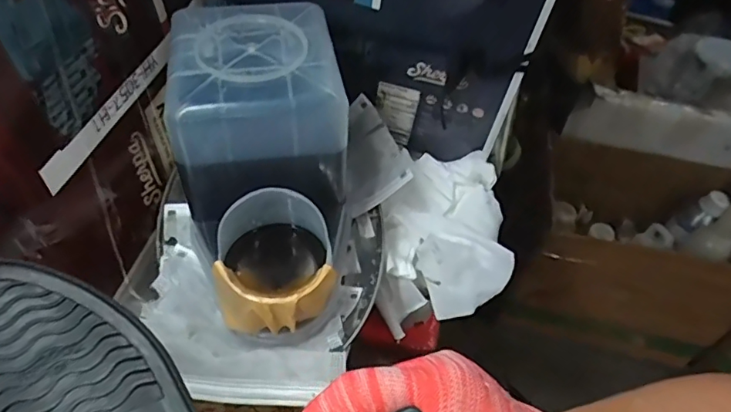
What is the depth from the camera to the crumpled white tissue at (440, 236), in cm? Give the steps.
Edges: (451, 161), (450, 319)
Actual span across the view ≈ 16.3 cm
Span in the image = √((451 - 450)² + (319 - 161)²) = 158 px
Focal length ≈ 520 px
Distance = focal length · actual span / span in the image = 520 · 16.3 / 158 = 53.6 cm
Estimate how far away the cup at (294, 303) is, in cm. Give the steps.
Edges: (275, 187), (275, 335)
Actual span across the view ≈ 11.7 cm
Span in the image = 335 - 187 = 148 px
Distance = focal length · actual span / span in the image = 520 · 11.7 / 148 = 41.1 cm
